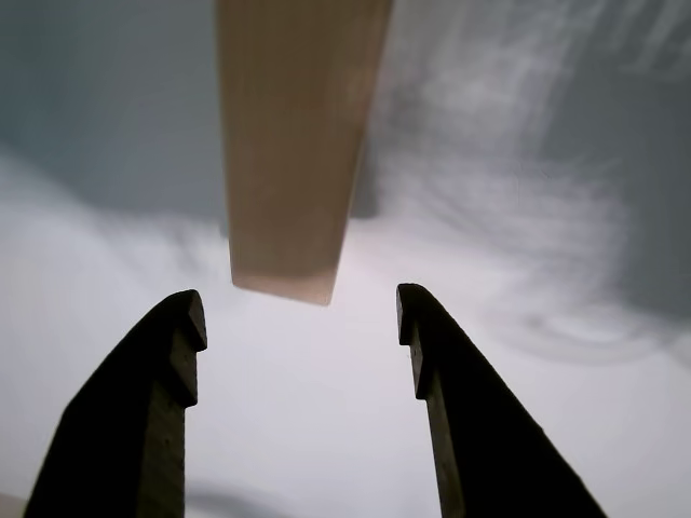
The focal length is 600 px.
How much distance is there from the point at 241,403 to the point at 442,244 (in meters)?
0.106

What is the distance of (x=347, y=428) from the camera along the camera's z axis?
0.206 metres

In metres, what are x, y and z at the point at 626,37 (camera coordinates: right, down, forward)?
(0.052, -0.048, 0.112)

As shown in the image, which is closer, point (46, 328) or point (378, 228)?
point (378, 228)

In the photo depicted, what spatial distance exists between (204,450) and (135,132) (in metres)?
0.152

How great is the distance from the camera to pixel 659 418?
175 mm

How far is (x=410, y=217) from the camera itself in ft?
0.484

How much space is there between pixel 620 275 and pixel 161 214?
5.07 inches

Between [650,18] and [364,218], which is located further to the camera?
[364,218]

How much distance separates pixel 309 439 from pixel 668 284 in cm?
14.2

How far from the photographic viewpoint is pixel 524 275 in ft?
0.496

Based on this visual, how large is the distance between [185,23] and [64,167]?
0.067 m

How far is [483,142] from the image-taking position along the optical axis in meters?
0.133

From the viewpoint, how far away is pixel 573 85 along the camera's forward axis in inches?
4.77

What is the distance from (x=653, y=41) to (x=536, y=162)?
0.042 meters

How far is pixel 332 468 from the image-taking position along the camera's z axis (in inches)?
8.96

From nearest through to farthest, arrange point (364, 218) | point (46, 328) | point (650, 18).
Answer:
point (650, 18), point (364, 218), point (46, 328)

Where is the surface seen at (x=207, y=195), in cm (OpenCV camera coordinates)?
(-4.9, -1.6, 15.4)

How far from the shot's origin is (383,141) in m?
0.137

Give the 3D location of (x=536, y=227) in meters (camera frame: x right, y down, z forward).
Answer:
(0.036, -0.007, 0.143)

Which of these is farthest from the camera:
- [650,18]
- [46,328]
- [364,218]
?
[46,328]

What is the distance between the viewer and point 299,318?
0.573 feet
